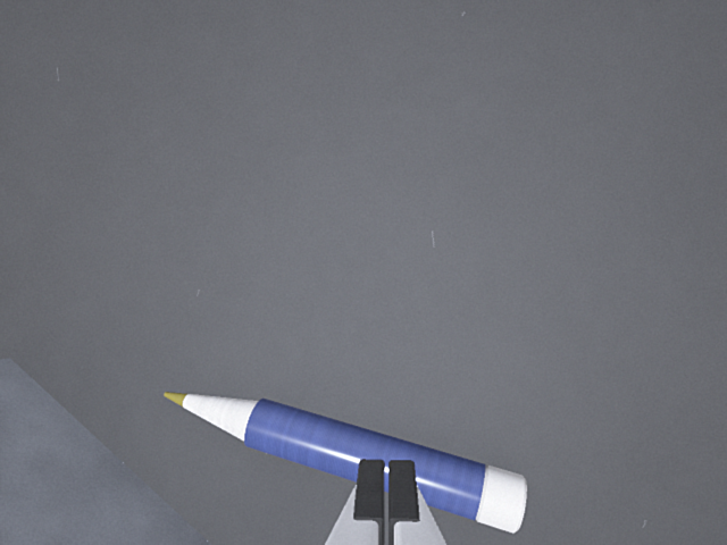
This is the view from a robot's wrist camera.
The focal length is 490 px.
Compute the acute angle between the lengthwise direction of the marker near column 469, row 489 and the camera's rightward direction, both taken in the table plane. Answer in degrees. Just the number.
13

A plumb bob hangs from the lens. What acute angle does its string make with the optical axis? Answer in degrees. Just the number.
13

